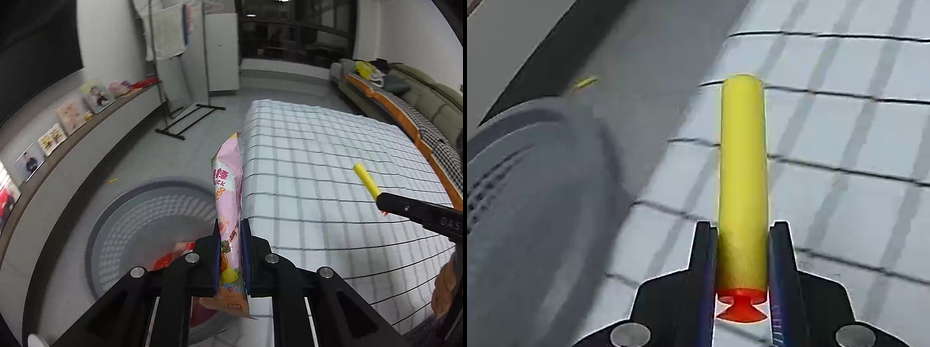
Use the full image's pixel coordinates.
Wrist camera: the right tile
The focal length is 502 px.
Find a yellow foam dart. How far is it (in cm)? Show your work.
Position in the image: (743, 165)
Endpoints: (719, 199), (768, 199)
Apparent size = 768 - 719 = 49 px
Actual size ≈ 1.3 cm
Distance = focal length × actual size / apparent size = 502 × 1.3 / 49 = 13.3 cm
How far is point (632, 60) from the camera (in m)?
1.249
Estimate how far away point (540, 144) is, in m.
0.421
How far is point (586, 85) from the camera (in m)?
1.274
